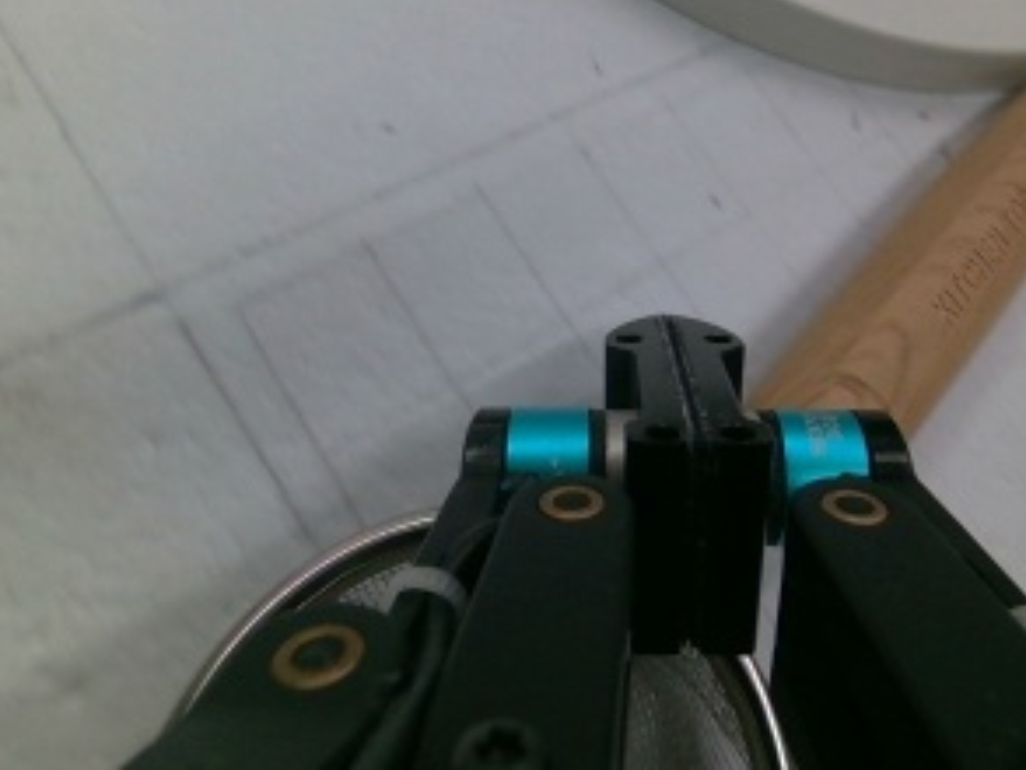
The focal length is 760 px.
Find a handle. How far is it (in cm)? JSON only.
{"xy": [957, 264], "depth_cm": 12.8}
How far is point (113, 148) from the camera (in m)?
0.10
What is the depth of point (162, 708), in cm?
8.5
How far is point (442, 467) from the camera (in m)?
0.10
